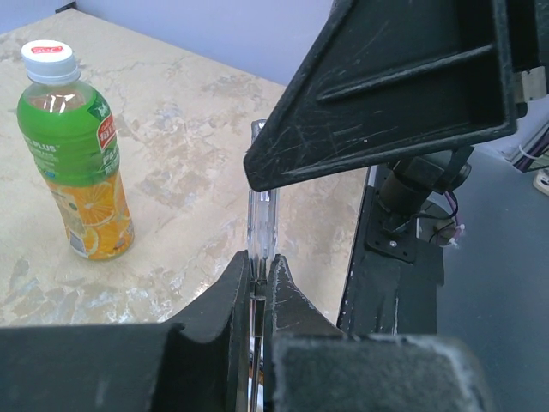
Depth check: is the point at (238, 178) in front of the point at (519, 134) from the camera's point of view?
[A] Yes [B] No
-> A
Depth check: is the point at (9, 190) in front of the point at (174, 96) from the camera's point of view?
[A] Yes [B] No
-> A
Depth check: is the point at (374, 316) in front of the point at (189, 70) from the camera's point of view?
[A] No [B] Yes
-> B
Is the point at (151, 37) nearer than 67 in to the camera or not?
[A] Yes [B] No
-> A
